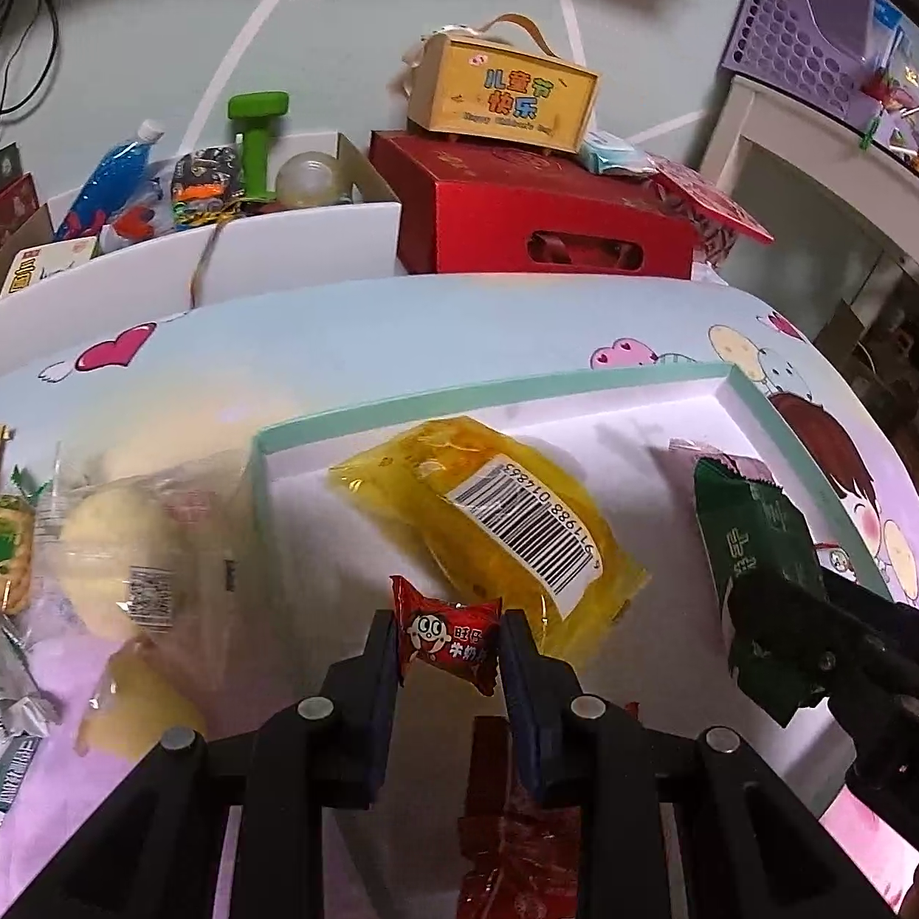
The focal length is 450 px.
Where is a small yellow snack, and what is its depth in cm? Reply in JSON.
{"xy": [510, 528], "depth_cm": 12.9}
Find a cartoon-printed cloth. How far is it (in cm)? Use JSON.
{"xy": [190, 384], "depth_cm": 20.5}
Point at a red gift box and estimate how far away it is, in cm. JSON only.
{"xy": [481, 208], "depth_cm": 32.5}
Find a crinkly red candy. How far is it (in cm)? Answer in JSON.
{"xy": [452, 638], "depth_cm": 11.3}
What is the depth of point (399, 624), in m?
0.114
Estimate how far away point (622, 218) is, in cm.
37.2
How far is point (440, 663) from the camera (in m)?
0.114
